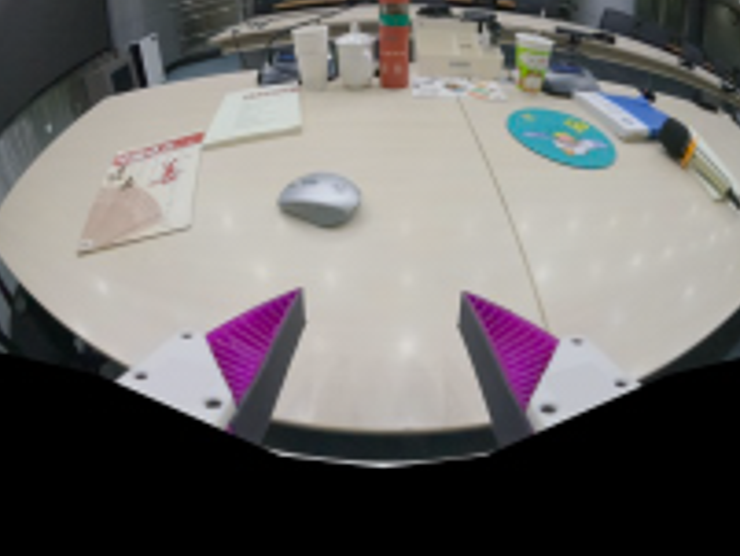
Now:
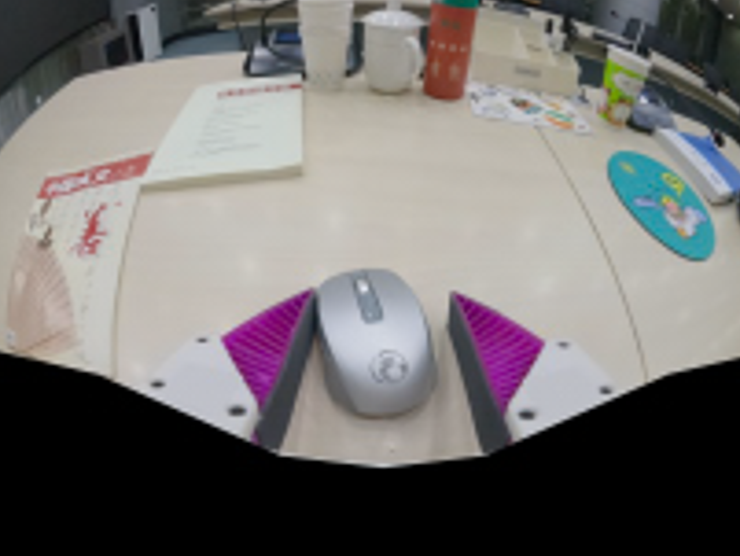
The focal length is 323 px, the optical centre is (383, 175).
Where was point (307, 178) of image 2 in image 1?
[305, 134]
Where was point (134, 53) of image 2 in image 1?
[138, 80]
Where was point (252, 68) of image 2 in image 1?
[263, 80]
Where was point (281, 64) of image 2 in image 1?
[284, 75]
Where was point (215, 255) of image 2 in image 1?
[254, 168]
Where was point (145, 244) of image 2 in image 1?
[210, 171]
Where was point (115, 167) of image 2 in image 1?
[178, 141]
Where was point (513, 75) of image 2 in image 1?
[448, 68]
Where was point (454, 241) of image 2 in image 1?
[383, 153]
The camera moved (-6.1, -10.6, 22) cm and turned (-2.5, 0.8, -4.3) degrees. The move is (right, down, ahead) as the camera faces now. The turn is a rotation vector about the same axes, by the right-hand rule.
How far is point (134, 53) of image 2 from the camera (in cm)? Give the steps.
Same point in image 1: (138, 80)
Lens distortion: too large to triangulate
Depth by eye: about 296.0 cm
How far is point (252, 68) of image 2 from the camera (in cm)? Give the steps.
Same point in image 1: (263, 80)
Lens distortion: too large to triangulate
Depth by eye: about 49.8 cm
